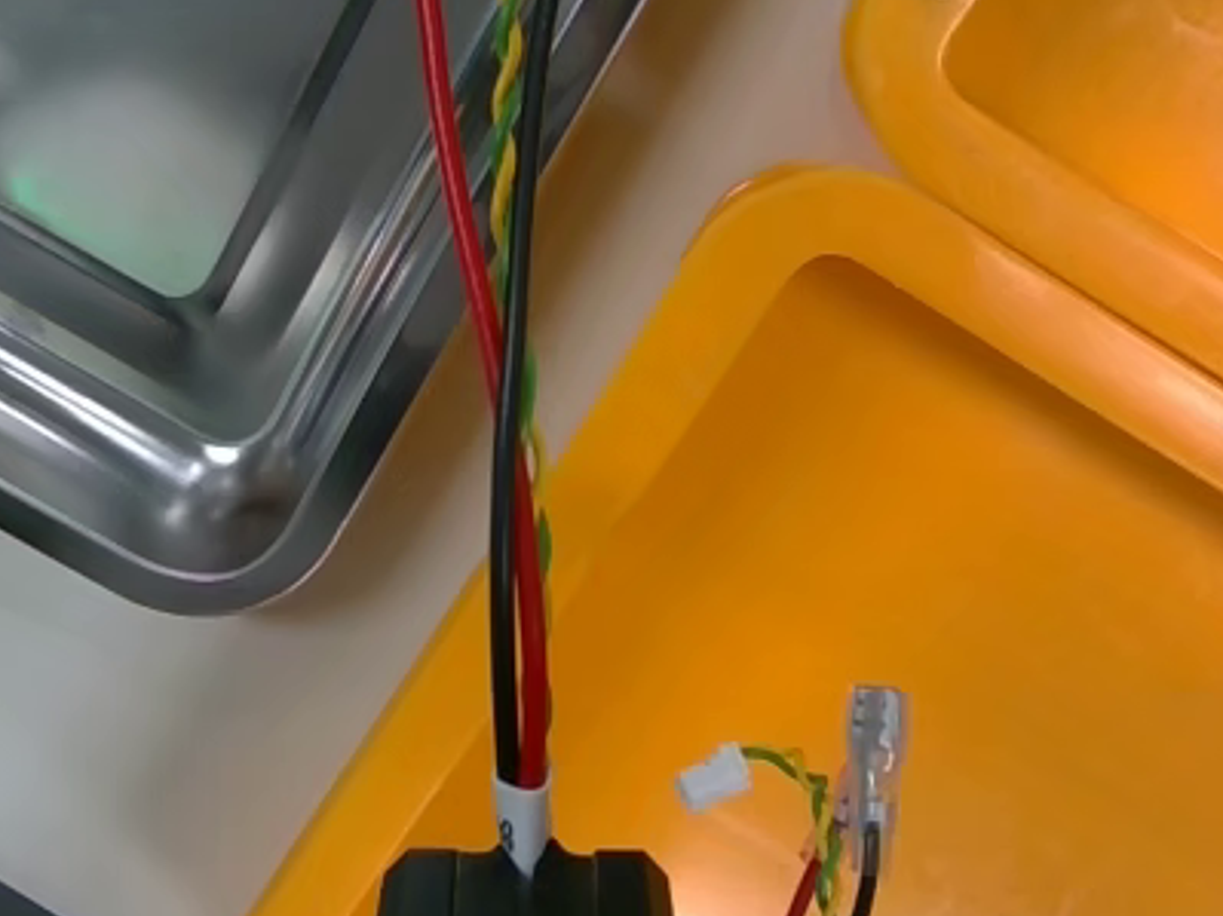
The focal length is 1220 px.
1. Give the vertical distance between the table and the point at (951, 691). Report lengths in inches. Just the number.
0.0
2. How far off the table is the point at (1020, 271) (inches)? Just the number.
2.6
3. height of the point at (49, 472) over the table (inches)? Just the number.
0.9
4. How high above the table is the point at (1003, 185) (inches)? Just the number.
2.6
